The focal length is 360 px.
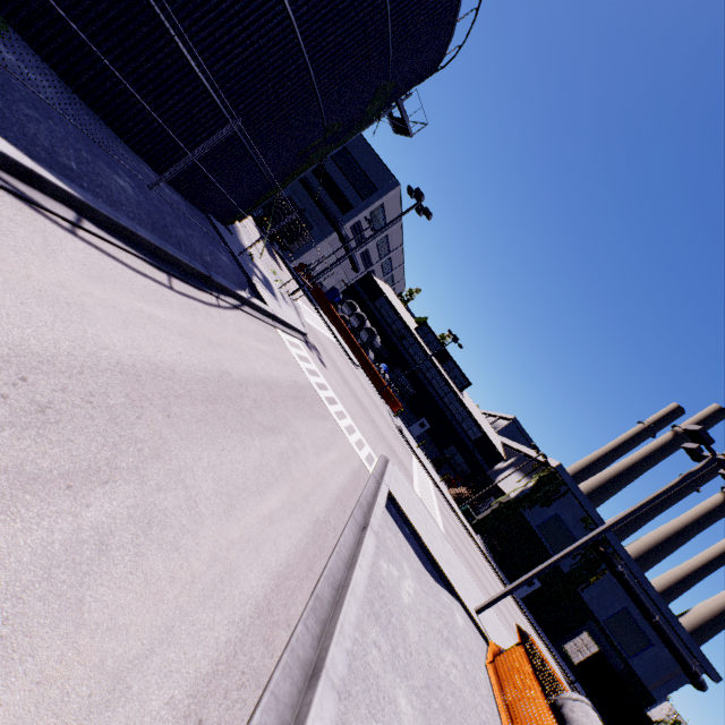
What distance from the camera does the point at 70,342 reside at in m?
4.02

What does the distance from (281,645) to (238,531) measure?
1.32 m

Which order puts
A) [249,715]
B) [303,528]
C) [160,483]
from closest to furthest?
[249,715], [160,483], [303,528]

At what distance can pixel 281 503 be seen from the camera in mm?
5957

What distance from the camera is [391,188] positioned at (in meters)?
39.9

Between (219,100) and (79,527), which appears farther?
(219,100)

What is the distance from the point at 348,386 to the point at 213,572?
1827 centimetres

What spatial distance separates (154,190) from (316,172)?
35390mm

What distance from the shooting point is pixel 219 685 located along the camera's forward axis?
3.08 m

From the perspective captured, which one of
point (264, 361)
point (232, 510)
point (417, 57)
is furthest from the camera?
point (417, 57)

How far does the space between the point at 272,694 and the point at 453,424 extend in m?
44.7

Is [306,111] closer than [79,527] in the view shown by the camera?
No

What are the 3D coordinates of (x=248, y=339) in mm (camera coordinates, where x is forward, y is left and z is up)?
(9977, 3133, 639)

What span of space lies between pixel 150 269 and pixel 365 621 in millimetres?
7706

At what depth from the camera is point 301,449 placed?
329 inches

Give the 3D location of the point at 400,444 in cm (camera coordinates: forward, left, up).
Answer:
(2802, -293, -635)

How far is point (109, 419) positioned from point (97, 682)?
228 centimetres

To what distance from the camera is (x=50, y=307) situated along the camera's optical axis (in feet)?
13.4

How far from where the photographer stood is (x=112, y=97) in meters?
9.80

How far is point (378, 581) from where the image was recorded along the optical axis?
809 centimetres

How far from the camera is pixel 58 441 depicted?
124 inches

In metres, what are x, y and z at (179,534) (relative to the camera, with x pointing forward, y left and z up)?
(3.71, 1.87, -1.76)

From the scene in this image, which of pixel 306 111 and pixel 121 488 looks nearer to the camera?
pixel 121 488
